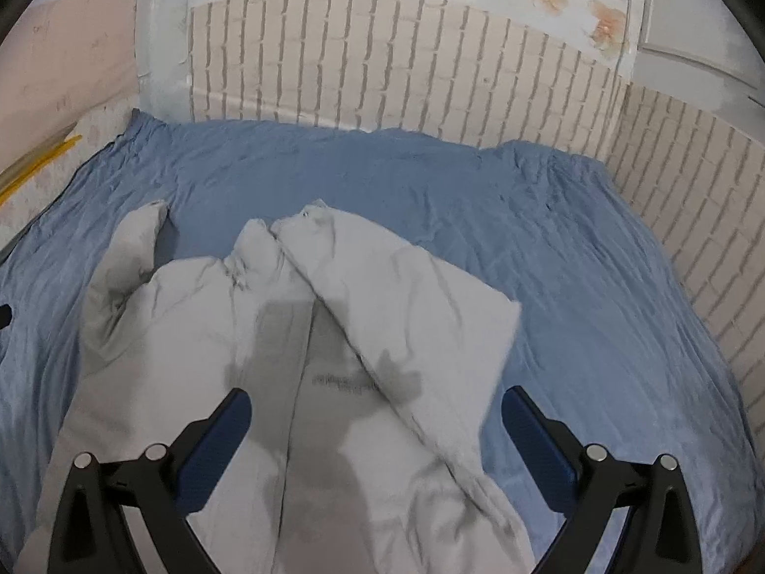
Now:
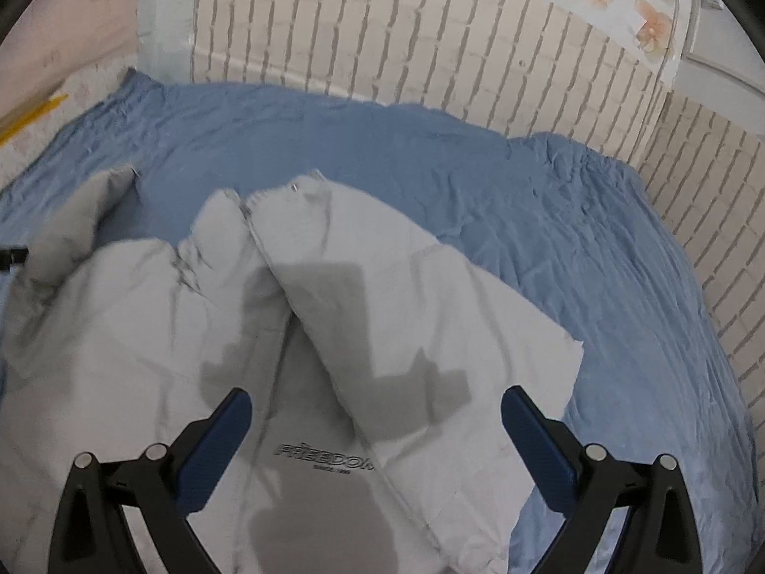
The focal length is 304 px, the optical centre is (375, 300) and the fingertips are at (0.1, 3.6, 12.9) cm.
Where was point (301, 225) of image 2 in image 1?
[315, 241]
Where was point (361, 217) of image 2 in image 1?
[356, 233]
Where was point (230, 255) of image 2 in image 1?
[270, 263]
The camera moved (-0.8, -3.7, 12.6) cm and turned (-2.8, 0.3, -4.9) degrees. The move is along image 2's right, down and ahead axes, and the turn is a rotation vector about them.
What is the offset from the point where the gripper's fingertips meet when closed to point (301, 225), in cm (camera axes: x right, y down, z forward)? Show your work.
Same point in image 1: (315, 241)
Lens distortion: small
Without the rotation = (315, 241) rotated by (2.8, -0.3, 4.9) degrees = (319, 220)
Disparity in x = 319 − 301 = 18 px
Pixels from centre = 319 − 375 = -56 px
Depth = (focal length × move right − pixels from centre × move ahead) ÷ disparity = (304 × (-0.8) − (-56) × 12.6) ÷ 18 = (-243.2 − (-705.6)) ÷ 18 = 462.4 ÷ 18 = 25.7 cm
Right of the camera ≈ -6.5 cm
Down from the camera ≈ -6.7 cm
From the fingertips = (right, down, depth) − fingertips = (-6.5, -6.7, 25.7) − (0.1, 3.6, 12.9) = (-6.6, -10.3, 12.8) cm
Is that point where the fingertips would close? no
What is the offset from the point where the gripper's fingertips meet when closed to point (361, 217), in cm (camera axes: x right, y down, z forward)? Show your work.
Same point in image 1: (356, 233)
Lens distortion: small
Without the rotation = (356, 233) rotated by (2.8, -0.3, 4.9) degrees = (361, 216)
Disparity in y = 216 − 217 = -1 px, too small to triangulate
Depth ≈ 25.8 cm
Right of the camera ≈ -1.3 cm
Down from the camera ≈ -7.3 cm
From the fingertips = (right, down, depth) − fingertips = (-1.3, -7.3, 25.8) − (0.1, 3.6, 12.9) = (-1.4, -10.9, 12.9) cm
Is that point where the fingertips would close? no
